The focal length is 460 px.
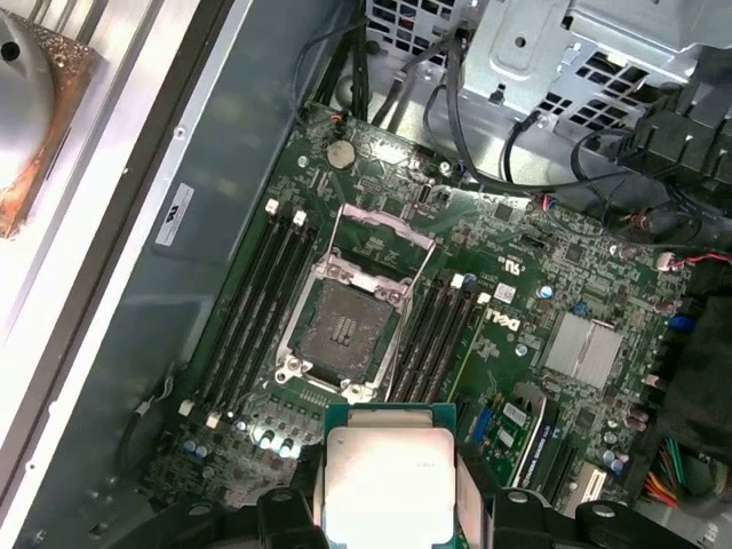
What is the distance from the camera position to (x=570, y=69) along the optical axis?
0.911 ft

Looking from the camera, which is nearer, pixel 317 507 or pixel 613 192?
pixel 317 507

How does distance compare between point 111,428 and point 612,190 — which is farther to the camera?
point 612,190

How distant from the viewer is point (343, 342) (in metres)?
0.32

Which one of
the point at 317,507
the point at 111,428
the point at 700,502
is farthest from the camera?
the point at 700,502

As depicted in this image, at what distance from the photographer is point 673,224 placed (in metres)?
0.32

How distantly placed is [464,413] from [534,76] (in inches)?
8.54

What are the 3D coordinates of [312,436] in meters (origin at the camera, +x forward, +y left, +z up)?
(0.315, 0.035, -0.109)

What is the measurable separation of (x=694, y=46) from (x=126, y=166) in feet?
0.95

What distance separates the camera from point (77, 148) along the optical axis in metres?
0.34

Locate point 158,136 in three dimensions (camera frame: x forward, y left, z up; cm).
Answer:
(17.2, 7.8, 5.4)

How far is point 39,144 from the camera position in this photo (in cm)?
33.2

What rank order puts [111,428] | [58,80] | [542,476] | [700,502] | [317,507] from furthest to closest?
1. [58,80]
2. [542,476]
3. [700,502]
4. [111,428]
5. [317,507]

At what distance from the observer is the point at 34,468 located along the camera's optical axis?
6.64 inches

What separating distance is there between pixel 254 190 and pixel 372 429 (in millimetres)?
205

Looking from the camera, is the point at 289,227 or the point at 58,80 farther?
the point at 58,80

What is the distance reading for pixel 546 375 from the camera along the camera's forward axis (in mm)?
320

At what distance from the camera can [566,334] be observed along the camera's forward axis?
0.31m

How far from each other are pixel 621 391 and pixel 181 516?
1.038 ft

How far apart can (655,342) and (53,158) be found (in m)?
0.47

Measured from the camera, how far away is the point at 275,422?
31.6 cm

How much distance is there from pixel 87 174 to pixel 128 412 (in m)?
0.19

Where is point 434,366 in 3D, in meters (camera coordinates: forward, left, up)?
(0.315, -0.049, -0.061)
